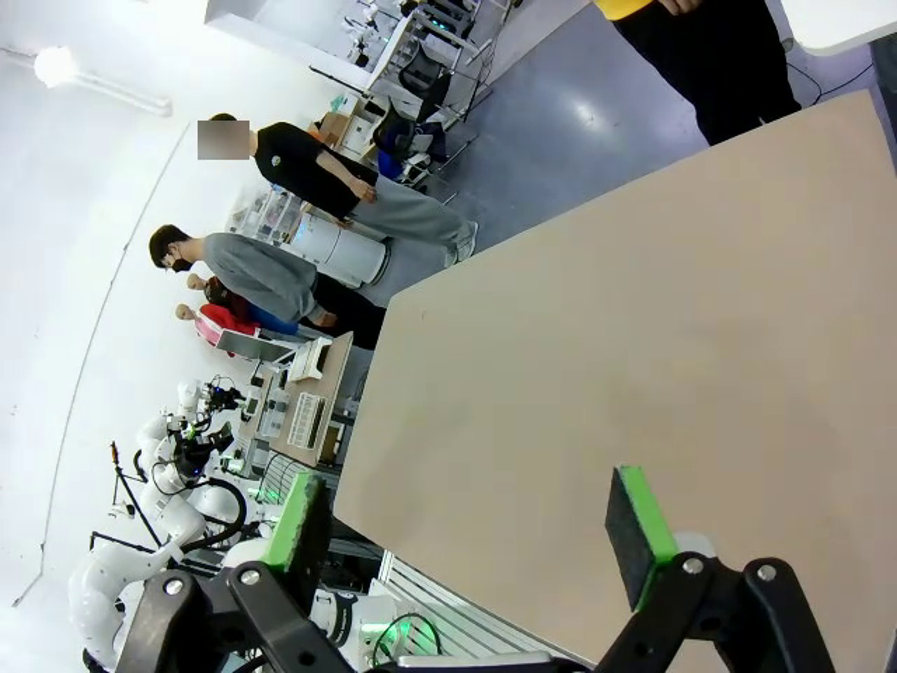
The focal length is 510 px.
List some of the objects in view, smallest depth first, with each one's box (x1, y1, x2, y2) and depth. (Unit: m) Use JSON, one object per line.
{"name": "white keyboard", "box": [287, 393, 325, 449], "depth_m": 2.187}
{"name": "white tube light", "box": [0, 46, 172, 116], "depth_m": 2.868}
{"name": "computer monitor", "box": [216, 329, 296, 362], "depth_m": 3.636}
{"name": "cardboard box", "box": [307, 112, 350, 147], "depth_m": 3.734}
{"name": "black office chair", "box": [398, 41, 451, 122], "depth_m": 3.816}
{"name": "black office chair", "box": [373, 101, 415, 161], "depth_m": 3.823}
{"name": "white cylindrical bin", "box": [283, 213, 387, 287], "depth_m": 4.365}

